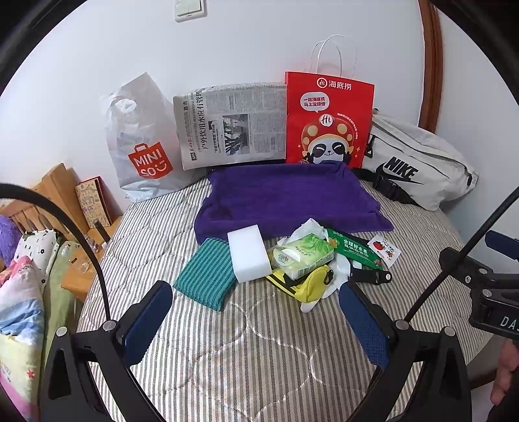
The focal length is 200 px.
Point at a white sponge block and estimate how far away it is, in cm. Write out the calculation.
Pixel: (249, 253)
Edge pixels: (231, 258), (265, 249)
Size in the image = sqrt((265 - 231)**2 + (258 - 249)**2) = 35 px
Actual size ~ 4.9 cm
Depth = focal length * actual size / size in the image = 200 * 4.9 / 35 = 28.0 cm
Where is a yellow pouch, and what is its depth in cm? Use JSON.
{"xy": [311, 284], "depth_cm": 24.2}
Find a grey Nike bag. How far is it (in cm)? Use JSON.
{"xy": [418, 166], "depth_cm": 37.0}
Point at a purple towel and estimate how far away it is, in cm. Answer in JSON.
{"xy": [285, 198], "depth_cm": 44.1}
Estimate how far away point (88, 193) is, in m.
0.600
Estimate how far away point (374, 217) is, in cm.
34.6
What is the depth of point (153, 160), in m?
0.390
